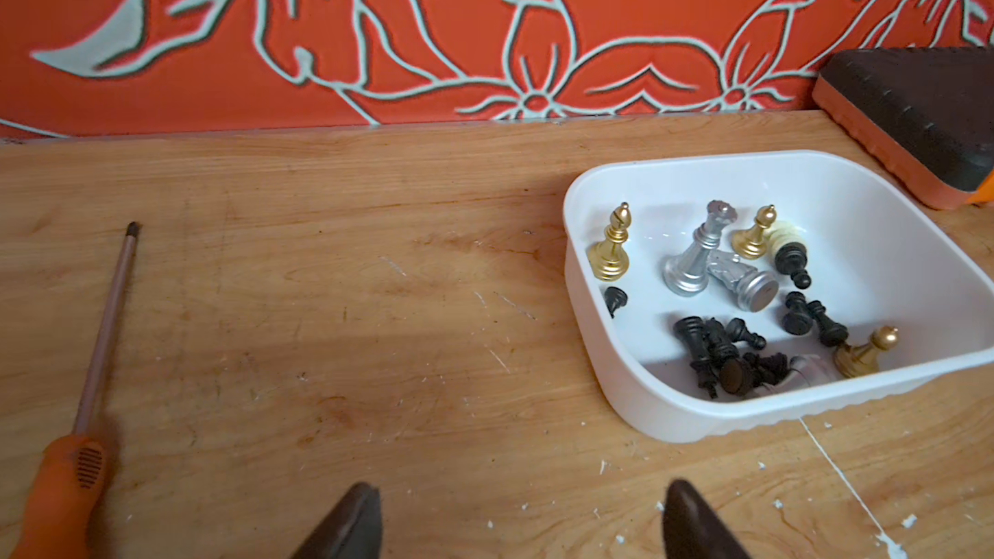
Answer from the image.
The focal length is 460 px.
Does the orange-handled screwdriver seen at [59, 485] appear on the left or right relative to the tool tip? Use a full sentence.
Aligning the TCP with the orange-handled screwdriver seen at [59, 485] requires a shift to the left.
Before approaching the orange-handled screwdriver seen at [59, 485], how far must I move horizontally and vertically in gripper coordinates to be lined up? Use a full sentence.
In the gripper frame, pointing the fingers straight at the orange-handled screwdriver seen at [59, 485] calls for a shift of 0.195 metres left and 0.086 metres down.
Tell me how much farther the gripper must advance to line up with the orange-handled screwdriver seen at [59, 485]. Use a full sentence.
The approach-axis offset between the TCP and the orange-handled screwdriver seen at [59, 485] is 0.069 metres.
